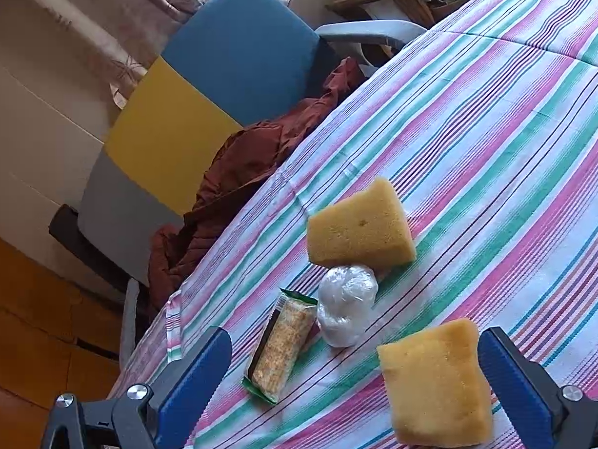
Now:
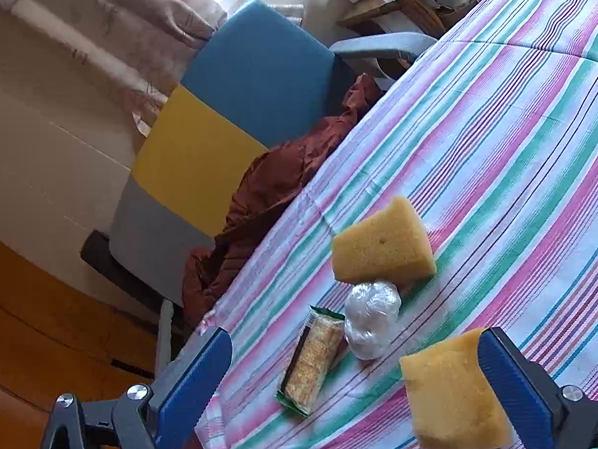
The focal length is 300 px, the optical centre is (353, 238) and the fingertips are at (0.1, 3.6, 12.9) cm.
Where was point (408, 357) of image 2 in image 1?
[386, 346]
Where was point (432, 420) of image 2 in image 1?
[412, 413]
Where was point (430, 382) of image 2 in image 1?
[410, 373]
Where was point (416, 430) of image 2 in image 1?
[394, 422]
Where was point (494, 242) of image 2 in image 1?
[477, 231]
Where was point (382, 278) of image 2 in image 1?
[359, 262]
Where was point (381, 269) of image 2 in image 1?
[359, 252]
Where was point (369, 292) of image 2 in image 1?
[345, 276]
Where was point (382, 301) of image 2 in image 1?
[359, 286]
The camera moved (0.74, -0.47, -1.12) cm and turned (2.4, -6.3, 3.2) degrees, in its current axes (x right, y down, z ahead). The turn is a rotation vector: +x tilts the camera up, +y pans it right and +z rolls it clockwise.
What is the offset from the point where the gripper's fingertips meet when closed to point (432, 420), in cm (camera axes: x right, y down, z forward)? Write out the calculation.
In image 1: (412, 413)
Lens distortion: too large to triangulate
Estimated depth ≈ 14.3 cm
Right of the camera ≈ 4.5 cm
Down from the camera ≈ 10.2 cm
Offset = (right, down, depth) − fingertips = (4.5, 10.2, 14.3) − (0.1, 3.6, 12.9) = (4.4, 6.6, 1.4) cm
Is that point where the fingertips would close? no
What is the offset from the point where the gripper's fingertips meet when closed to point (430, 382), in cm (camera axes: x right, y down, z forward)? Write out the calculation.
In image 1: (410, 373)
Lens distortion: too large to triangulate
Estimated depth ≈ 15.5 cm
Right of the camera ≈ 4.4 cm
Down from the camera ≈ 8.3 cm
Offset = (right, down, depth) − fingertips = (4.4, 8.3, 15.5) − (0.1, 3.6, 12.9) = (4.3, 4.7, 2.6) cm
Is that point where the fingertips would close? no
